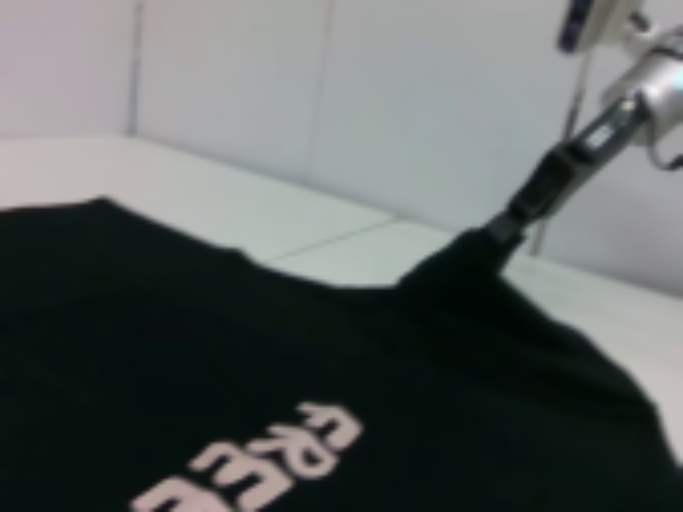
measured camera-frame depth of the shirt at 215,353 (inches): 18.4
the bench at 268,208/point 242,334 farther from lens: bench at 268,208
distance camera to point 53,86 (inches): 41.0
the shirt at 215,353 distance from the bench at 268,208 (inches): 17.3
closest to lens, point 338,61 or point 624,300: point 624,300
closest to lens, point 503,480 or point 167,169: point 503,480
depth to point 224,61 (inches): 42.1
